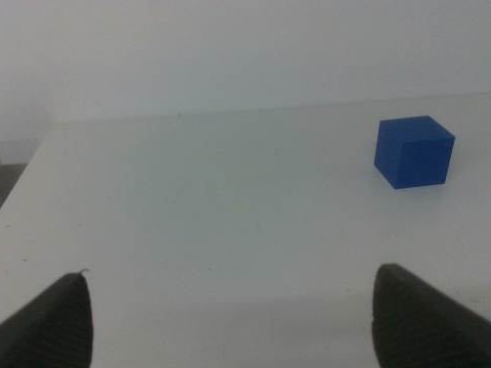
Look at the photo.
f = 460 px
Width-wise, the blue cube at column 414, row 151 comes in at 0.069m.
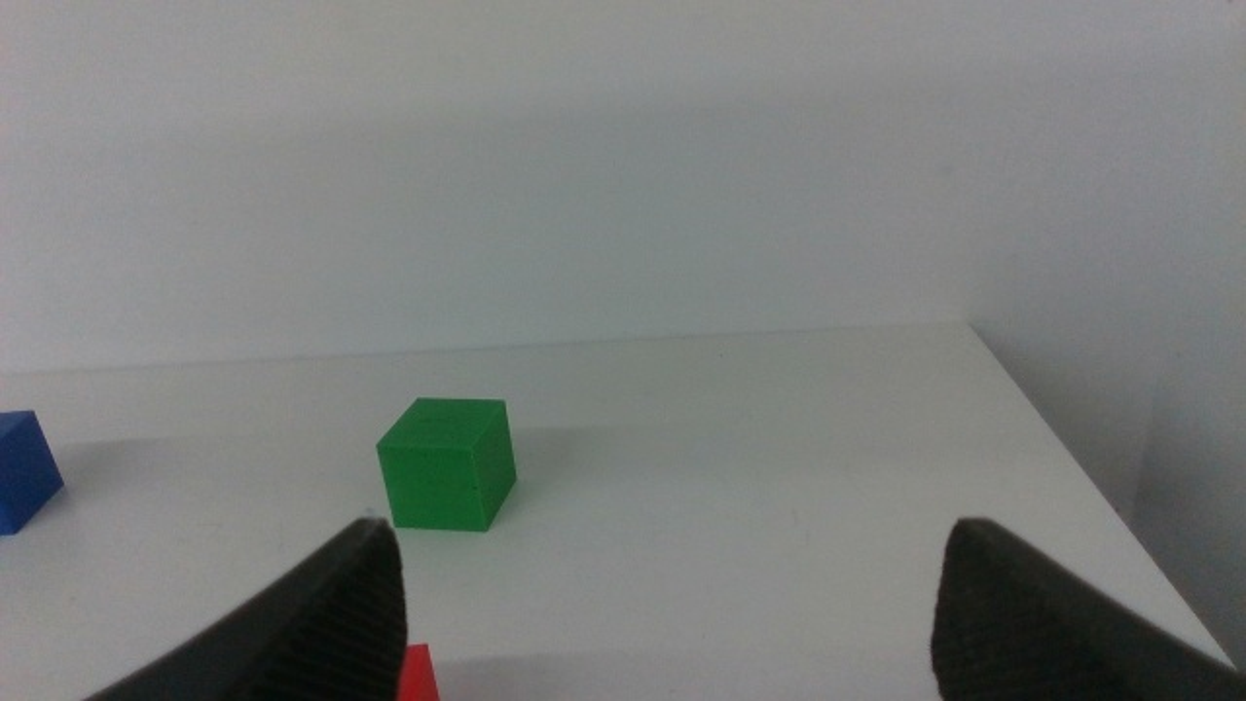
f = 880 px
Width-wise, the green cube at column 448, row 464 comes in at 0.072m.
